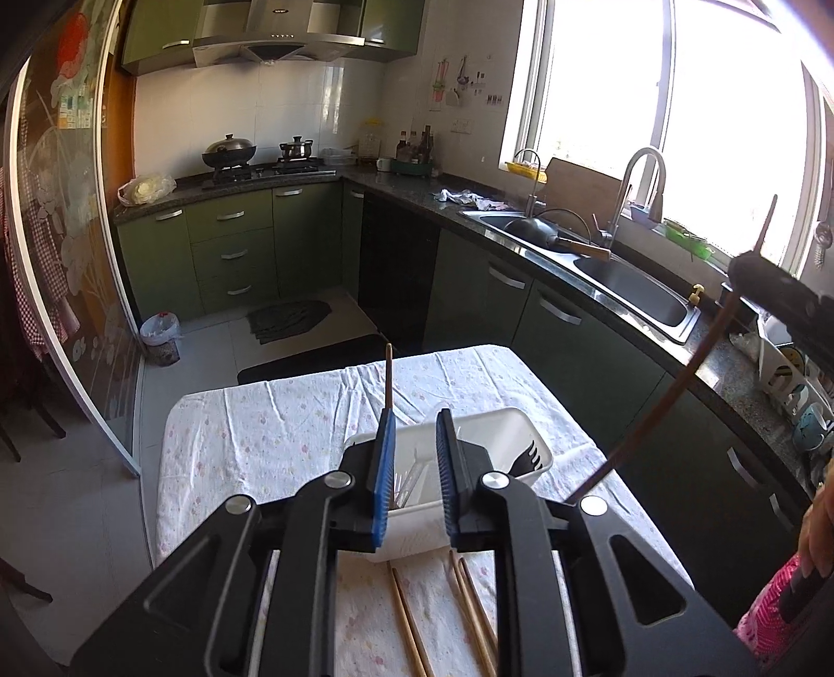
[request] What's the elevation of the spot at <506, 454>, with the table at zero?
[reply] It's 12.5 cm up.
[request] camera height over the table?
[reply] It's 33.9 cm up.
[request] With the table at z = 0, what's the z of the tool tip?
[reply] The drop is 23.4 cm.
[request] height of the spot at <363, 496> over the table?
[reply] Its height is 25.9 cm.
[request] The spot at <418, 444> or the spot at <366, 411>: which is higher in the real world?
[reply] It's the spot at <418, 444>.
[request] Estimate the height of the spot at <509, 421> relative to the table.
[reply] It's 15.1 cm up.
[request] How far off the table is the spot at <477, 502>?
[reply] It's 26.4 cm up.
